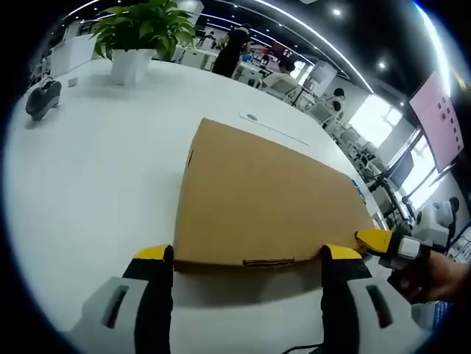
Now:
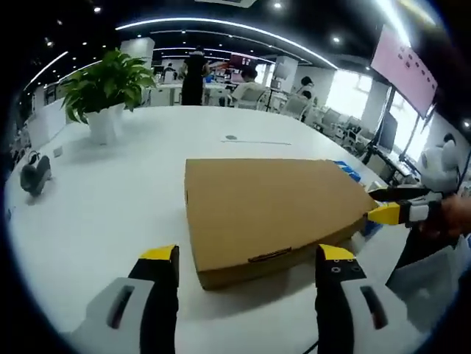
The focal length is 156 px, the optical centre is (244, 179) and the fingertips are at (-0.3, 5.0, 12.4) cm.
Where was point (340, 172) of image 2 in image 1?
[352, 188]
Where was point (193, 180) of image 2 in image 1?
[202, 141]
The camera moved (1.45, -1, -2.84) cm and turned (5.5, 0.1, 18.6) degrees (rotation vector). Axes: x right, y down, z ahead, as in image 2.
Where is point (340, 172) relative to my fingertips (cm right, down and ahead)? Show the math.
Match in image 1: (352, 188)
Lens distortion: too large to triangulate
Depth by eye ≈ 26.6 cm
Right of the camera ≈ 18.9 cm
Down from the camera ≈ -1.4 cm
Offset = (right, down, depth) − fingertips = (18.9, -1.4, 26.6) − (-0.3, 5.0, 12.4) = (19.2, -6.4, 14.2) cm
Is that point where the fingertips would close? no
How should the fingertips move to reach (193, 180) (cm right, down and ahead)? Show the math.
Match in image 1: (202, 141)
Lens distortion: small
Corrected for the turn = (202, 141) rotated by (-5.5, -0.1, -18.6) degrees = (195, 171)
Disparity in y = 171 − 180 = -9 px, too small to triangulate
Depth by eye ≈ 16.9 cm
Right of the camera ≈ -5.8 cm
Down from the camera ≈ 0.1 cm
Offset = (right, down, depth) − fingertips = (-5.8, 0.1, 16.9) − (-0.3, 5.0, 12.4) = (-5.5, -4.9, 4.5) cm
Is that point where the fingertips would close? no
